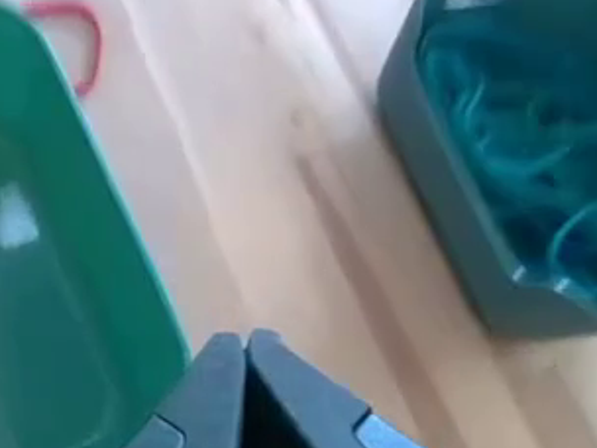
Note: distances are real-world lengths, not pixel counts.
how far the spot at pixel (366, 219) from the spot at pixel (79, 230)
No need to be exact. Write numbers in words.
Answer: Twelve centimetres.
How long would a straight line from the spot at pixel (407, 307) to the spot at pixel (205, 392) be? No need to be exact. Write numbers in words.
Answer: Nineteen centimetres.
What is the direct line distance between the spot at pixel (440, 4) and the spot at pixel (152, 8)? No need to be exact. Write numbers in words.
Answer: Twelve centimetres.
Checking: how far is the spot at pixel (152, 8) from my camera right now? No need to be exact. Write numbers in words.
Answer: Twenty-eight centimetres.
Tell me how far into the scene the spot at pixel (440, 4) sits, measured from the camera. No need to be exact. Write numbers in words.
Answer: Twenty-seven centimetres.
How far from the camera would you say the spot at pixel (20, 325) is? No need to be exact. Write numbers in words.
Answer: Twenty centimetres.
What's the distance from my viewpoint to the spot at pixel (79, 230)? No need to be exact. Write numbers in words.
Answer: Twenty-one centimetres.
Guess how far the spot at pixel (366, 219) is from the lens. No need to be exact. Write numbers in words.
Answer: Twenty-seven centimetres.
